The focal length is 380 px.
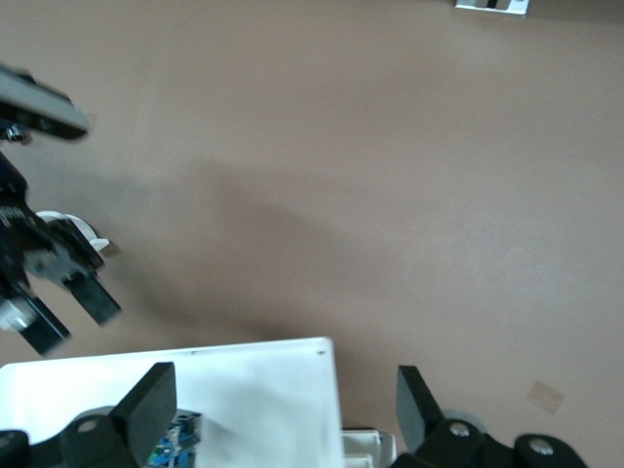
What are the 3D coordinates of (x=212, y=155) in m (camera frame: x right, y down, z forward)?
(-0.140, -0.110, 0.516)

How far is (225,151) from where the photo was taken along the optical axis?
1.679 feet

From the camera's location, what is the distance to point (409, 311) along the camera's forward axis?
1.415ft

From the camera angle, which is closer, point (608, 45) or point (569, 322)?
point (569, 322)

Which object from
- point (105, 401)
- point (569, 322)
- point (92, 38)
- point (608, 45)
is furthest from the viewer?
point (92, 38)

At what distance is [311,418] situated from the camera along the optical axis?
0.782 ft

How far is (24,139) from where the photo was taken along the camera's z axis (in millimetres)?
598

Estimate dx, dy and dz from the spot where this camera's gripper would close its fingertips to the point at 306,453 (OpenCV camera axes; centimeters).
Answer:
(0.6, 7.9, 7.4)

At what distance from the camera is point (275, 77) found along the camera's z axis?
0.509 m

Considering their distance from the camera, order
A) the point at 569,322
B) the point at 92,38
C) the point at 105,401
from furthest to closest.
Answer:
the point at 92,38 → the point at 569,322 → the point at 105,401

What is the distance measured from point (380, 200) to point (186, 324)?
0.296 metres

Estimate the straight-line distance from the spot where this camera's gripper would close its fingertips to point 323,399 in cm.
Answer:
8.7

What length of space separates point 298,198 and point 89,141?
34.8cm

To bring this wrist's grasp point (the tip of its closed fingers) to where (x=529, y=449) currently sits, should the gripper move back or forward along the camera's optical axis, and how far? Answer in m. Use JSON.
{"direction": "back", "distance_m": 0.069}

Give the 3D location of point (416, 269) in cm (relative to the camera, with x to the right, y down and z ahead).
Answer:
(11.8, 3.9, 43.5)

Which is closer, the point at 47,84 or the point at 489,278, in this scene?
the point at 489,278

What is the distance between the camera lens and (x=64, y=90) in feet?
1.943

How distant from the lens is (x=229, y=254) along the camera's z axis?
0.491m

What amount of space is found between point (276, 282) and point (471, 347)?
237mm

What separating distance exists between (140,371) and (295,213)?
262 mm

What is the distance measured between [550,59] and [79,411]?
582 mm

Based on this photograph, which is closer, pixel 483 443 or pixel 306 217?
pixel 483 443

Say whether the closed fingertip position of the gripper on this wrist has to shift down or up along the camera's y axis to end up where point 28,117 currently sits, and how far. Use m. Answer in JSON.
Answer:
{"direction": "up", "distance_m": 0.142}

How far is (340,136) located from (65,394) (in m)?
0.384

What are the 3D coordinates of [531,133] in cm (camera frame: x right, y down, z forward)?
(24.7, -11.7, 42.5)

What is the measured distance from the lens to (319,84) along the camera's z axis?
49.3cm

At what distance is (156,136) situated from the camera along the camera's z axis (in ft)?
1.776
